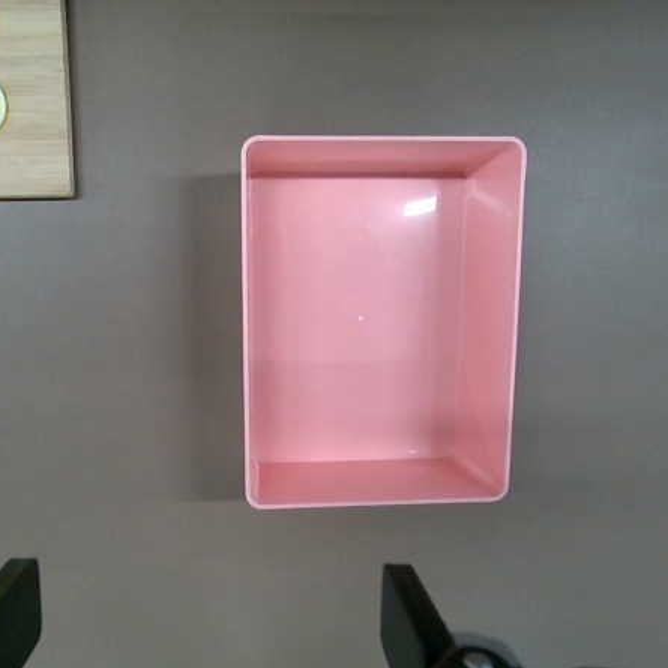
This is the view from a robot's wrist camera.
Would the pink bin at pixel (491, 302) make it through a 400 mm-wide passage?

Yes.

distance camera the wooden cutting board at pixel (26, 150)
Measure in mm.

Around 554 mm.

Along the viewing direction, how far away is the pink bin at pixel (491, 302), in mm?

Around 543 mm.

